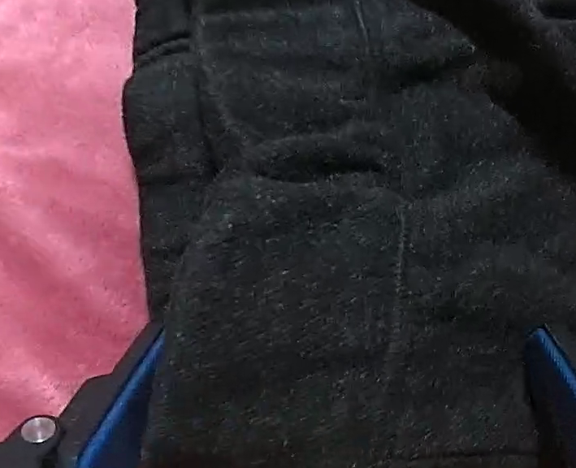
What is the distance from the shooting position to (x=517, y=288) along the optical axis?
10.9cm

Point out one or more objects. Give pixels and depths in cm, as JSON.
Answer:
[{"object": "pants", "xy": [442, 126], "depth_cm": 12.8}]

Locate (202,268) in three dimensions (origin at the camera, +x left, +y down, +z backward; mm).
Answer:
(17, 7, -96)

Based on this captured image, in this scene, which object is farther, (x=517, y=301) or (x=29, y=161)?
(x=29, y=161)

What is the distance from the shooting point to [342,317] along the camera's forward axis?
0.097 meters

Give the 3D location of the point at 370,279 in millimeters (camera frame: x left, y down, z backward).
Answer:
(-17, 10, -101)

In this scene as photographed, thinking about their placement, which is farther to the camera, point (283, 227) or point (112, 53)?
point (112, 53)

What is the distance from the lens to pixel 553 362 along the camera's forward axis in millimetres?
95

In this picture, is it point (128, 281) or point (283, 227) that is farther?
point (128, 281)

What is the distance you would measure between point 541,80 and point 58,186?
0.144 meters

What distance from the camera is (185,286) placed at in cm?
9.6

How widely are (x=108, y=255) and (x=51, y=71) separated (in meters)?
0.070

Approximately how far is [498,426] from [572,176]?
7.5cm

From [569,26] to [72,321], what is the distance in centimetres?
19.3

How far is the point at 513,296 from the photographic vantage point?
0.109 meters

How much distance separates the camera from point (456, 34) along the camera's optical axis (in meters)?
0.135

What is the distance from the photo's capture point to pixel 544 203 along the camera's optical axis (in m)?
0.123

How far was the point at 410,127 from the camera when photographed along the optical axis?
126mm
